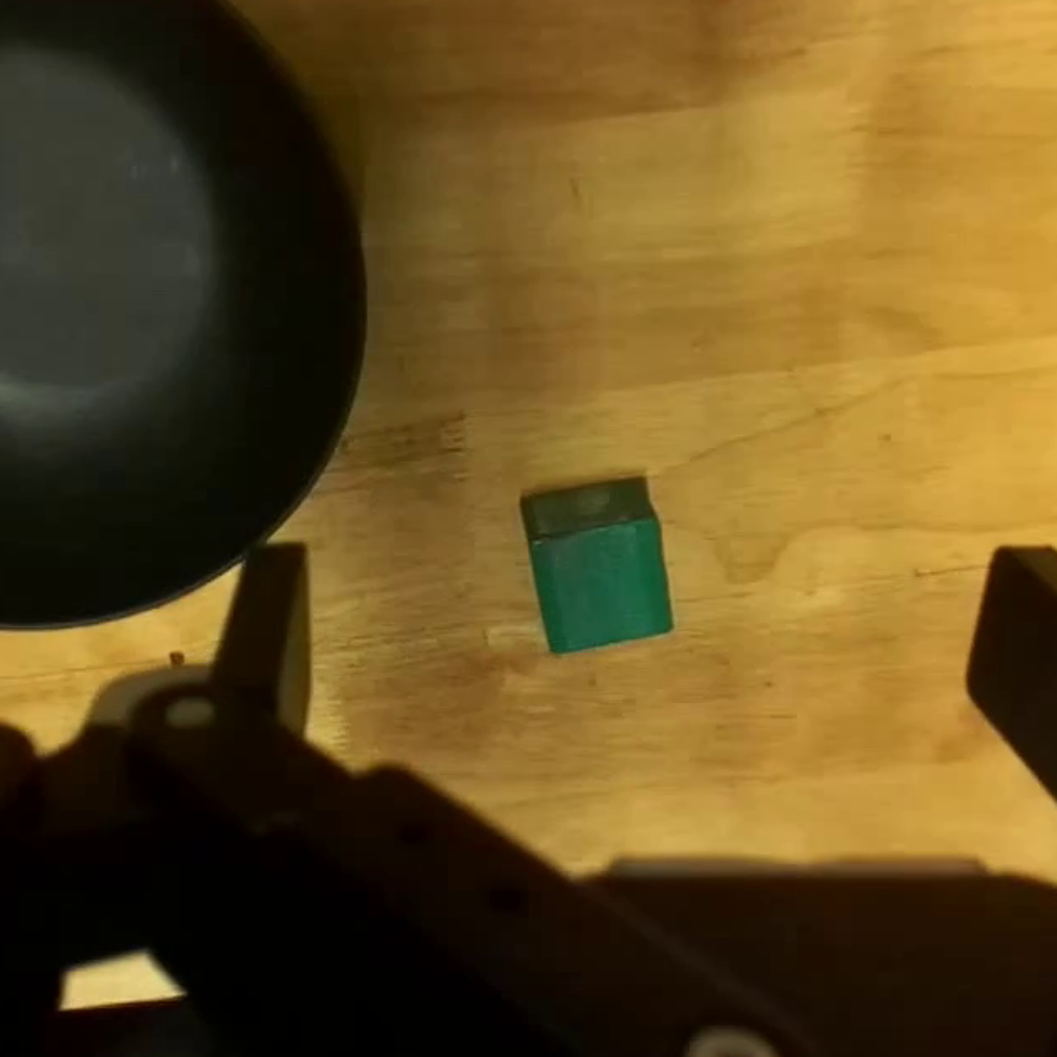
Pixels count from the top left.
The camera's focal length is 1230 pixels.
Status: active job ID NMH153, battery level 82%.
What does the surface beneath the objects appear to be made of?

The surface appears to be made of wood.

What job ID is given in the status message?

The job ID given in the status message is NMH153.

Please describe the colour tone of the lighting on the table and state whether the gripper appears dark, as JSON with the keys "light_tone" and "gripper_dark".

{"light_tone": "warm yellow", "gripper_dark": true}

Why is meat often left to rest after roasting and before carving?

Resting helps the meat retain its juices when it is carved.

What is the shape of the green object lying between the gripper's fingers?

Roughly a cube

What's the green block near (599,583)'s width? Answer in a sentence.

From the image, the width of the green block near (599,583) is estimated at 3.9 centimeters.

